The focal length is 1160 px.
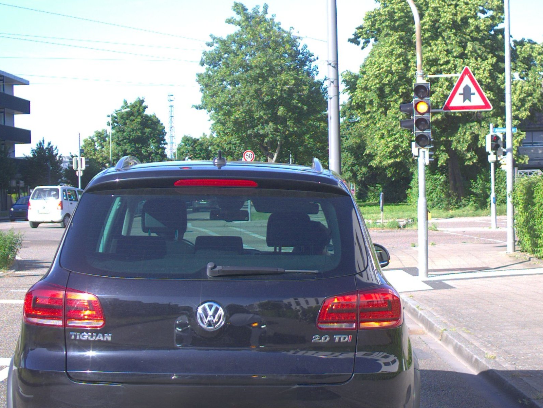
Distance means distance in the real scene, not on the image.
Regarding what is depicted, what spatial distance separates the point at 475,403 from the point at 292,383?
4.29m

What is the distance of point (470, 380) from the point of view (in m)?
9.71

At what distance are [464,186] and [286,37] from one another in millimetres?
18307

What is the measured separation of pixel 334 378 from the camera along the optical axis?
4.67m

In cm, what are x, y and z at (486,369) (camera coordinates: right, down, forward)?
(182, 139, 983)

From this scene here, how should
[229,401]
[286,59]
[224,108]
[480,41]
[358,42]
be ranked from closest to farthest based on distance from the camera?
[229,401] < [480,41] < [358,42] < [286,59] < [224,108]

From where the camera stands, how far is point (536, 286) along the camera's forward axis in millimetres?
17040

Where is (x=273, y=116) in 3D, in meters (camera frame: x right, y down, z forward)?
(0.13, -5.08, 67.91)

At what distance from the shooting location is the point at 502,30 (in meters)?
52.9

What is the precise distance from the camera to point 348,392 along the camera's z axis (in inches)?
184

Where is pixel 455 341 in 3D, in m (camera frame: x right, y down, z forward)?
(1.84, 1.36, 11.60)

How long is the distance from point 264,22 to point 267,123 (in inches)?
231

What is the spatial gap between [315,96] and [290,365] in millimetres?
62830

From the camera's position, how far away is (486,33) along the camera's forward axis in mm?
49251

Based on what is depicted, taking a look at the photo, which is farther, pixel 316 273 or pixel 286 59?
pixel 286 59

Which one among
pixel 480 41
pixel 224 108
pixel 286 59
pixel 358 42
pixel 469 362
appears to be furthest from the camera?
pixel 224 108

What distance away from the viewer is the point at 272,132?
6859 cm

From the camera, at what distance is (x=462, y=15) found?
48937 mm

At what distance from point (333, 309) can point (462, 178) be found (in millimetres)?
47618

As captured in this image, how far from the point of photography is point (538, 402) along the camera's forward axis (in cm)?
795

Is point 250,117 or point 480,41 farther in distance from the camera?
point 250,117

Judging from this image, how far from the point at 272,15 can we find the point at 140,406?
6516 cm

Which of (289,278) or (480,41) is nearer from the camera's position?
(289,278)
